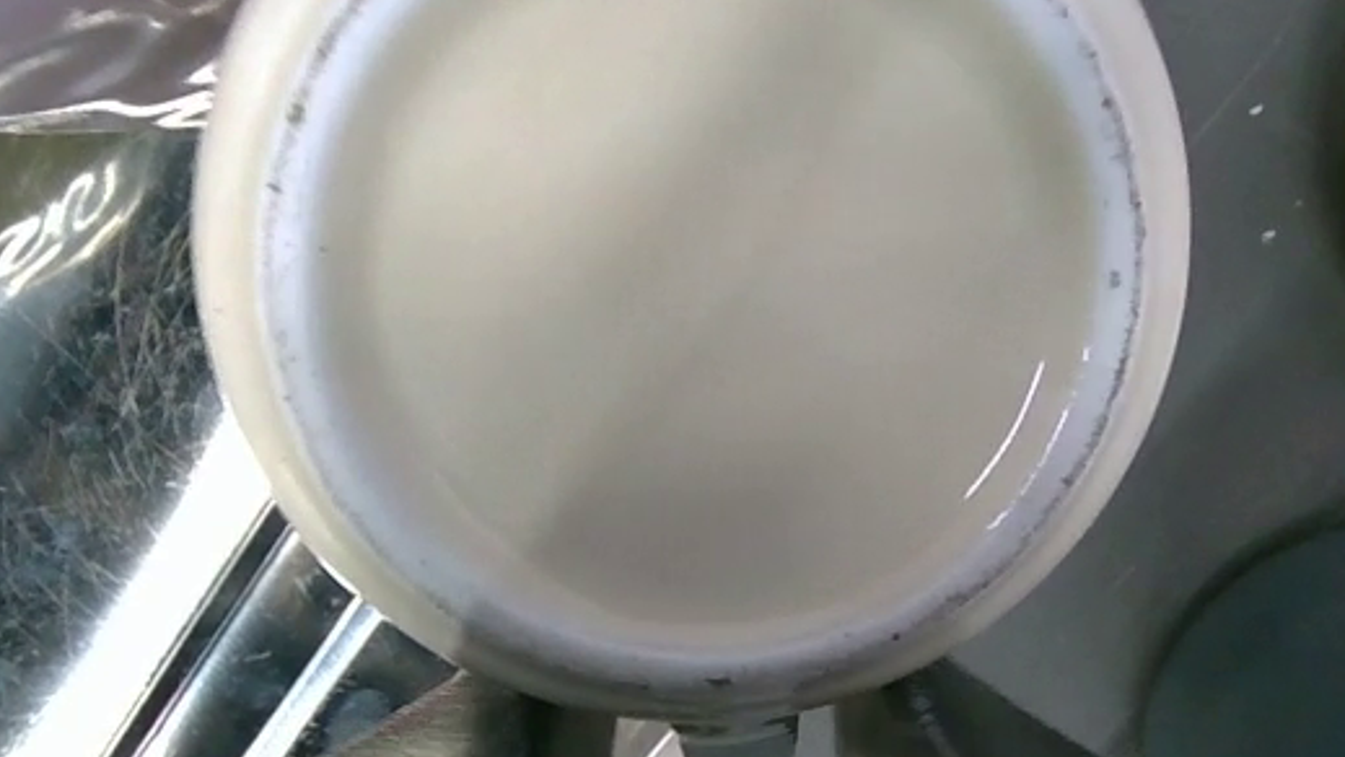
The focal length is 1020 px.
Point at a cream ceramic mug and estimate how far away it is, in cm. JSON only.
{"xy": [690, 237], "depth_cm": 8.0}
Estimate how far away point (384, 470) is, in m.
0.082
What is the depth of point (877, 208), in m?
0.081
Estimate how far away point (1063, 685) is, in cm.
20.0
